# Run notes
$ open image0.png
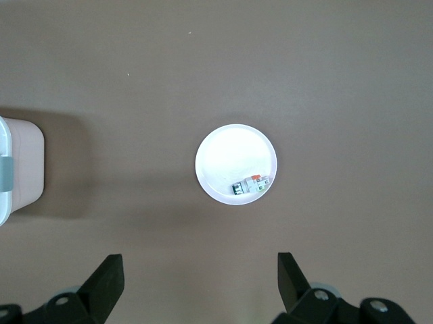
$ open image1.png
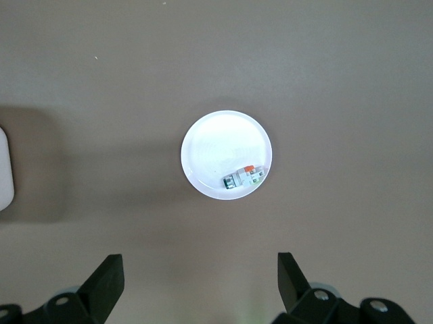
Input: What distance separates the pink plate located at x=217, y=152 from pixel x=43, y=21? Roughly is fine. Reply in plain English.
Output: Straight-line distance, the pink plate located at x=217, y=152 to pixel x=43, y=21: 41 cm.
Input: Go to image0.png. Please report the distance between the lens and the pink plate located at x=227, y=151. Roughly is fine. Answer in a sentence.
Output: The distance from the camera to the pink plate located at x=227, y=151 is 60 cm.
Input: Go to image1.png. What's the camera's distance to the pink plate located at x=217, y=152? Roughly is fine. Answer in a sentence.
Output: The distance between the lens and the pink plate located at x=217, y=152 is 54 cm.
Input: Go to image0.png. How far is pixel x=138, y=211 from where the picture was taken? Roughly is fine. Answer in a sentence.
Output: The camera depth at pixel x=138, y=211 is 63 cm.
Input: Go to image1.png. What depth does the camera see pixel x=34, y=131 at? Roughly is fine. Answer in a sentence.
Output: The range from the camera to pixel x=34, y=131 is 53 cm.
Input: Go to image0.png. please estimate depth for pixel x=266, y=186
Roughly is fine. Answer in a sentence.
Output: The picture puts pixel x=266, y=186 at a depth of 59 cm.
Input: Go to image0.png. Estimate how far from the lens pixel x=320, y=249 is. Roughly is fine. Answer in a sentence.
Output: Pixel x=320, y=249 appears at a camera distance of 63 cm.
